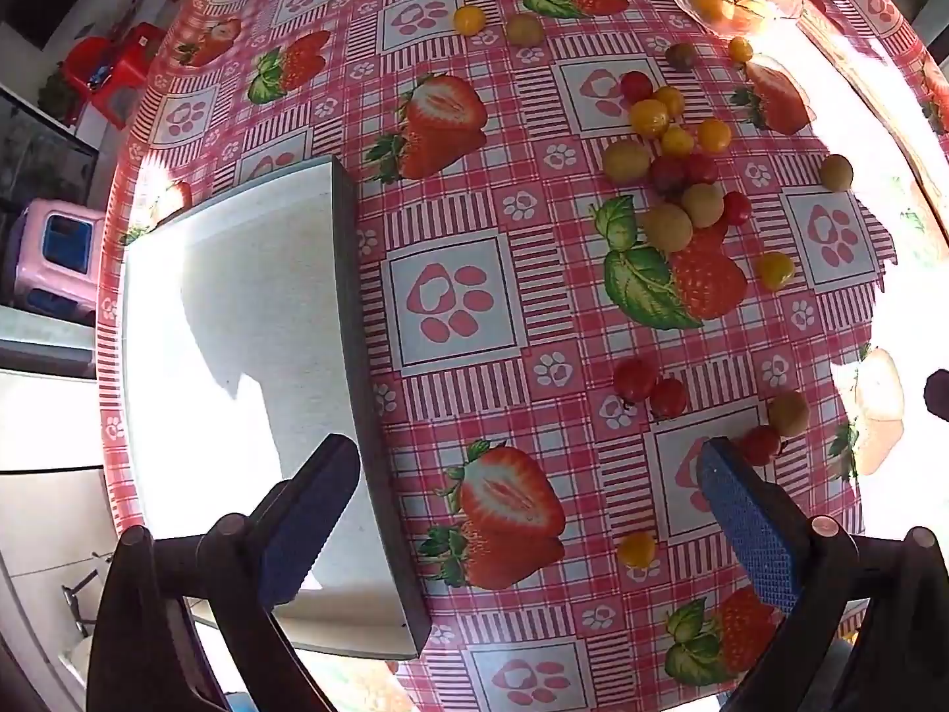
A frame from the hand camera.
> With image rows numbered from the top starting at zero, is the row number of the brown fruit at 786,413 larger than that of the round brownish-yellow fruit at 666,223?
yes
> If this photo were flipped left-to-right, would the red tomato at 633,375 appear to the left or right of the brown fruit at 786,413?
right
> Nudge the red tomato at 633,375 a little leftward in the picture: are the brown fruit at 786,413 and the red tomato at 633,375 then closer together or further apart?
further apart
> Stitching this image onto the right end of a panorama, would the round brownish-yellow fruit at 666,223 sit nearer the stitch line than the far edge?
no
